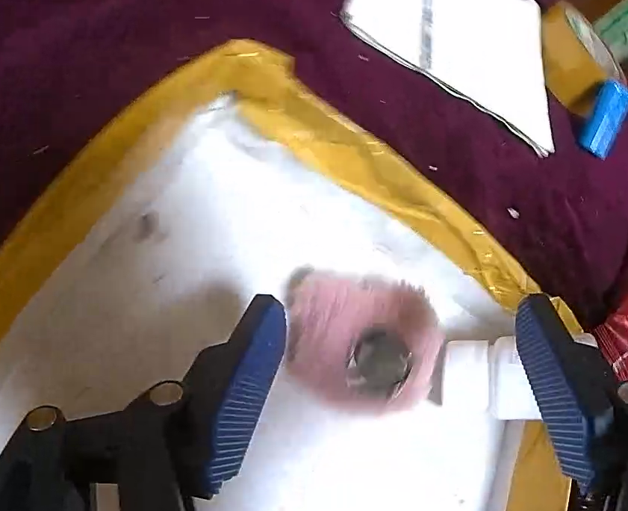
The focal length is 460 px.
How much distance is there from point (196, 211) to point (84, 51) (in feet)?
0.269

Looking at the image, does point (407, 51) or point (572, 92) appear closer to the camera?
point (407, 51)

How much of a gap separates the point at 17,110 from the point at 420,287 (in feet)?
0.544

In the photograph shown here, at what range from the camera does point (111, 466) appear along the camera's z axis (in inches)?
3.02

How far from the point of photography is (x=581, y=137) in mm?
335

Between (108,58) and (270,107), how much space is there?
0.076 m

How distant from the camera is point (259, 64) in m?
0.136

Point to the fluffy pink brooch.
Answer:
(359, 340)

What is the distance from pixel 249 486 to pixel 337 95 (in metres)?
0.176

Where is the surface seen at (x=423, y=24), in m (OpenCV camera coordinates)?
(0.067, -0.146, 0.261)

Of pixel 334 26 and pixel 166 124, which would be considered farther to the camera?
pixel 334 26

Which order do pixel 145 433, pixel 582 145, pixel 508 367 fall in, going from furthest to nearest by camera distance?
pixel 582 145
pixel 508 367
pixel 145 433

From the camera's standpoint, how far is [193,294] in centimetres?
14.8

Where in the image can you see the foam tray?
(48, 232)

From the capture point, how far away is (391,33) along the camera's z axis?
243mm

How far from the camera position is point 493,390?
0.159 m

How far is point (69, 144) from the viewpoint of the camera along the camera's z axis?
145 mm

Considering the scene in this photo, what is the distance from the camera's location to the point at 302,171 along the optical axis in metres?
0.163

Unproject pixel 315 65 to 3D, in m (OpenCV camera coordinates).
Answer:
(-0.001, -0.093, 0.215)
